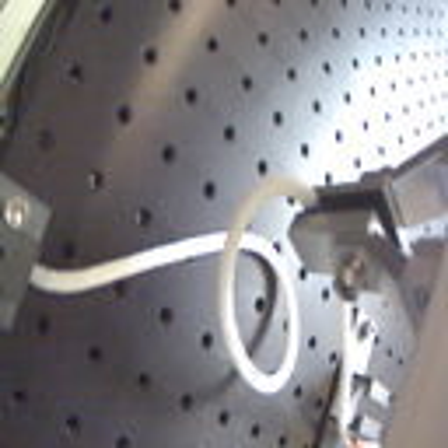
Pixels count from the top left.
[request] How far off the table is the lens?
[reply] 14.8 cm.
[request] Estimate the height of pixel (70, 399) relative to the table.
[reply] 0.0 cm.
